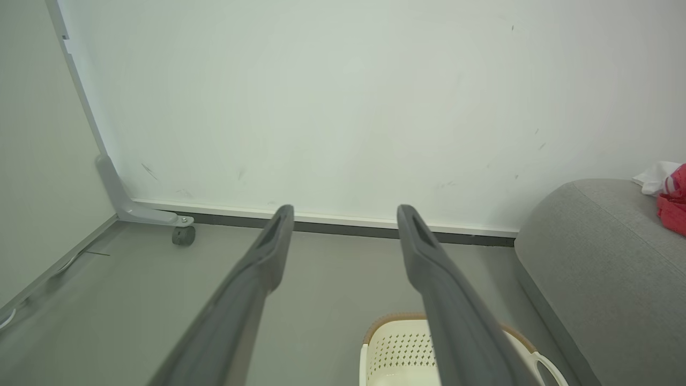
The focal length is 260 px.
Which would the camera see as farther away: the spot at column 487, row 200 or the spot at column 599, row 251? spot at column 487, row 200
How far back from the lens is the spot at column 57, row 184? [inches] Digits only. 20.4
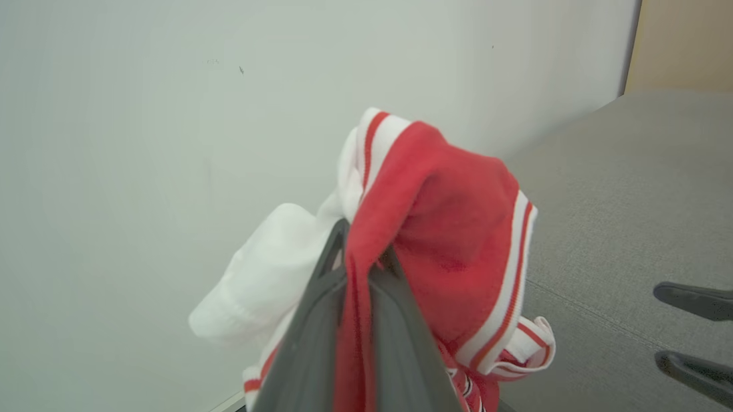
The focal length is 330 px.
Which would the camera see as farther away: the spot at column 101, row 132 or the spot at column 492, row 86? spot at column 492, row 86
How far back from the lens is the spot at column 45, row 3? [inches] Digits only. 11.1
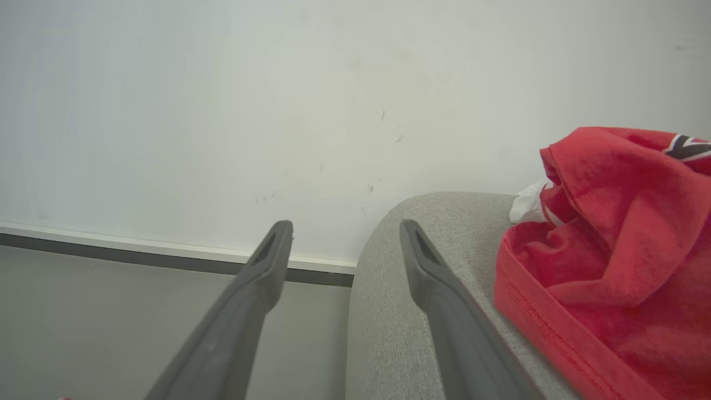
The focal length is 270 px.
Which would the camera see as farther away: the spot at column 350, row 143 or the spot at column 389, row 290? spot at column 350, row 143
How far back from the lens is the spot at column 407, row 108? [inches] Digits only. 15.8
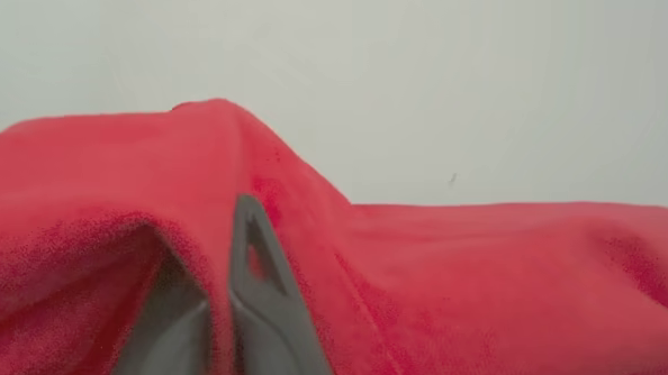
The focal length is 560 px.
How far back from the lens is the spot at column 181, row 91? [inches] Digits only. 23.6
